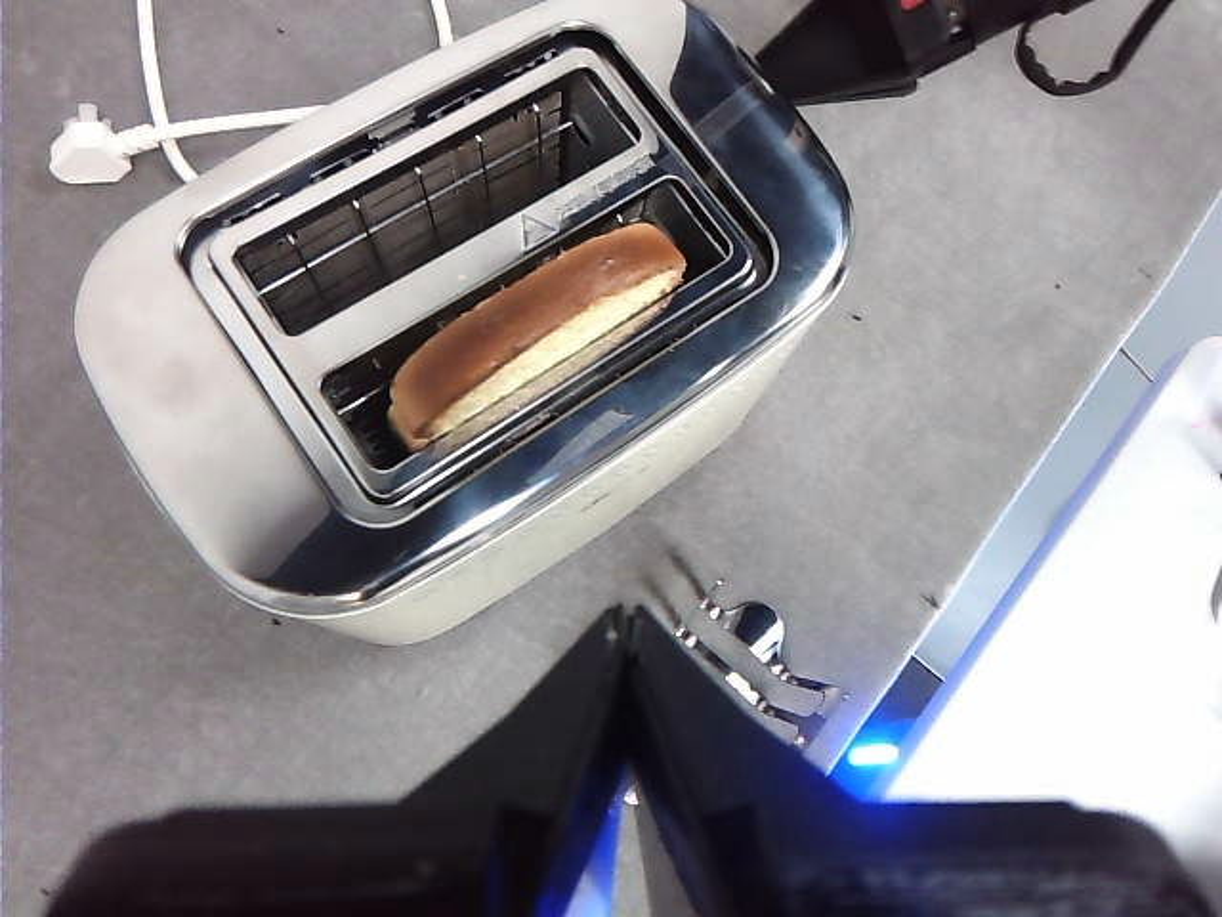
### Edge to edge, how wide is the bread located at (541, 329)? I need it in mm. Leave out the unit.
32

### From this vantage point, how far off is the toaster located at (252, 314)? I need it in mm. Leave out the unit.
272

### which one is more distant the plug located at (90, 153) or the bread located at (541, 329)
plug

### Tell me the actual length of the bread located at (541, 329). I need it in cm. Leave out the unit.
10.6

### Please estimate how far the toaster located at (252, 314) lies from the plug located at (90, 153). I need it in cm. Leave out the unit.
27.5

